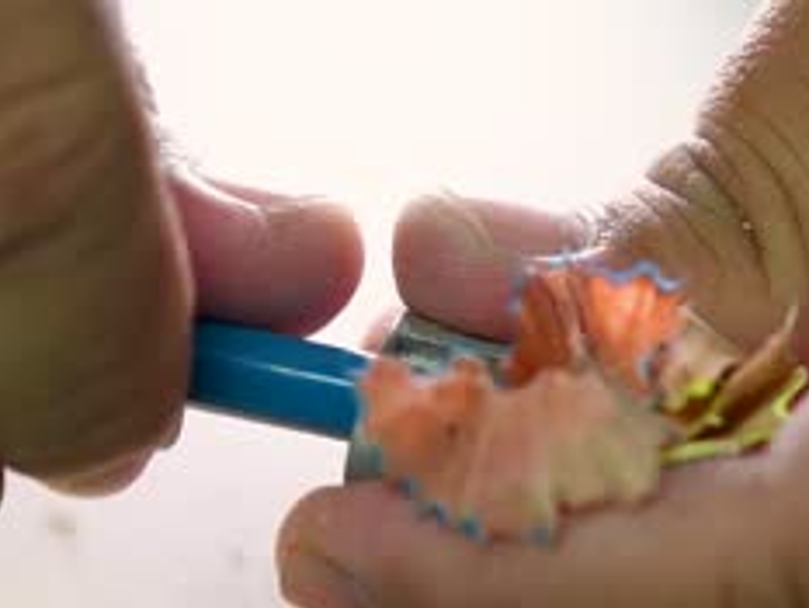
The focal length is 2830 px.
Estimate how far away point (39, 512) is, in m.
0.316
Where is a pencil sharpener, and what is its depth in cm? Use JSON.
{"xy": [425, 363], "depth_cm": 23.0}
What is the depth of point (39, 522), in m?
0.314
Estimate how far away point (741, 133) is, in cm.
24.8
